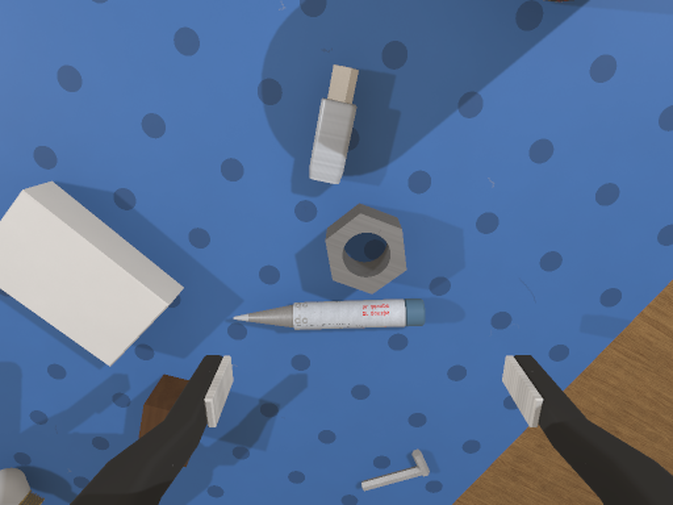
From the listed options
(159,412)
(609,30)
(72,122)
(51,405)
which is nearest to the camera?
(609,30)

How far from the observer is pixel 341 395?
0.868ft

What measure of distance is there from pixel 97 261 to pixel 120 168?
4.9 centimetres

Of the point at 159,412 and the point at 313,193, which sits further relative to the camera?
the point at 159,412

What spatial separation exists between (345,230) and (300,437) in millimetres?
158

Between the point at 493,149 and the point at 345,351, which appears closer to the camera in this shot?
the point at 493,149

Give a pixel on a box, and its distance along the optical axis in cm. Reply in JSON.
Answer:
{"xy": [79, 272], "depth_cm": 21.2}

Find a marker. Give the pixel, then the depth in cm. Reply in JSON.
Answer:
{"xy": [343, 314], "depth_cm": 22.7}

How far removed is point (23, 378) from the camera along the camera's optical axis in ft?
0.874

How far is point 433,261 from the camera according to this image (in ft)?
0.752

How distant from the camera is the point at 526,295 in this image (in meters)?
0.235

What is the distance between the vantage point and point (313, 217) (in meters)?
0.222

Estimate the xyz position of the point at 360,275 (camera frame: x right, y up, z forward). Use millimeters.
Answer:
(13, -12, 213)

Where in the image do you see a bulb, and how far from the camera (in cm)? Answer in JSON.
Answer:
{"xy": [16, 488], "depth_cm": 28.2}

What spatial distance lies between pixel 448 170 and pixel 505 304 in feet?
0.286

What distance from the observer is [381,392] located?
263 millimetres

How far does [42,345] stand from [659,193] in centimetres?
36.5

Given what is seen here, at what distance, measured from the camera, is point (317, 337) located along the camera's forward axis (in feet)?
0.818

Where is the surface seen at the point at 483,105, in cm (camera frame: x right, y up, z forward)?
(7.1, 7.1, 19.9)

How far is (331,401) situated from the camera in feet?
0.875

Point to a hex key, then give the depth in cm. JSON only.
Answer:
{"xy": [398, 475], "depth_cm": 28.3}

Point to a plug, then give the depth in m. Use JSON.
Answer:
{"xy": [334, 126], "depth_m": 0.191}

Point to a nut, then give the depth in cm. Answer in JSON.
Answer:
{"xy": [366, 270], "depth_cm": 22.0}
